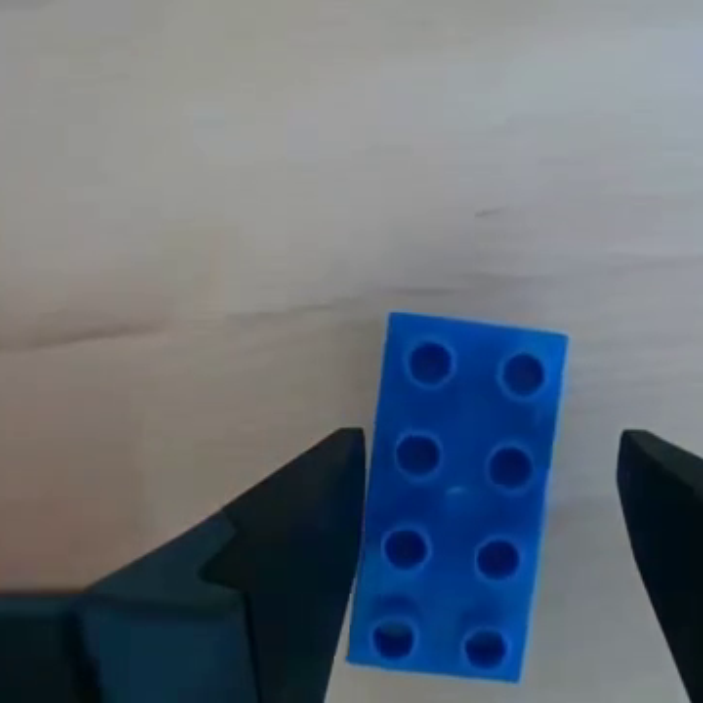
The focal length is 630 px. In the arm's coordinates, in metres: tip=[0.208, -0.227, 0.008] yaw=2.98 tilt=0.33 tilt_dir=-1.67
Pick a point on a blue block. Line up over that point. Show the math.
Blue block: pixel (463, 496)
Where the gripper would land: (501, 454)
Offset right in the image ≈ -0.006 m
Offset up in the image ≈ -0.006 m
Image right, in the arm's axes = (cos(yaw), sin(yaw)) = (cos(2.98), sin(2.98)) = (-0.987, 0.161)
Image up, in the arm's axes = (-sin(yaw), cos(yaw)) = (-0.161, -0.987)
Move = offset right × image right + offset up × image up = -0.006 × (-0.987, 0.161) + (-0.006) × (-0.161, -0.987) = (0.007, 0.005) m
New position = tip + move = (0.208, -0.227) + (0.007, 0.005) = (0.215, -0.222) m
Length of the move = √(0.007² + 0.005²) = 0.009 m
Lined up before moving (within 0.02 m)? 0.009 < 0.02, so yes
